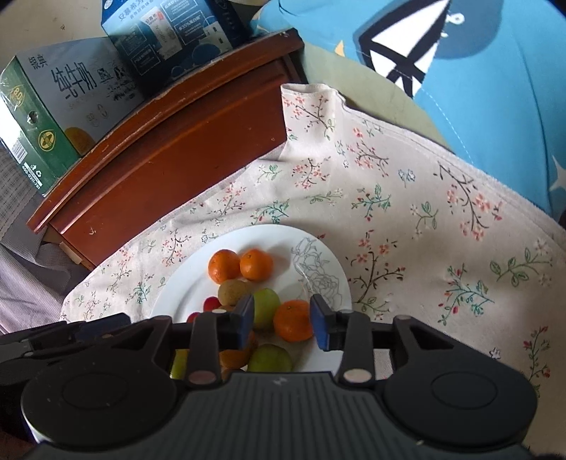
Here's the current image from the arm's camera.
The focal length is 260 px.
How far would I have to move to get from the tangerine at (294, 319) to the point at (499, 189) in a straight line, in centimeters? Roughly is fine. 15 cm
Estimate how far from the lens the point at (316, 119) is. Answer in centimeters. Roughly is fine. 28 cm
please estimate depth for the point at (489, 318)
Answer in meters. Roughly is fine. 0.13 m
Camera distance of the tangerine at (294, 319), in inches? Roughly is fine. 7 in
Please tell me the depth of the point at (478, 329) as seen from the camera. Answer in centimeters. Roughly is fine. 13 cm
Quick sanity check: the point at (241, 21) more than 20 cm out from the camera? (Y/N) Y
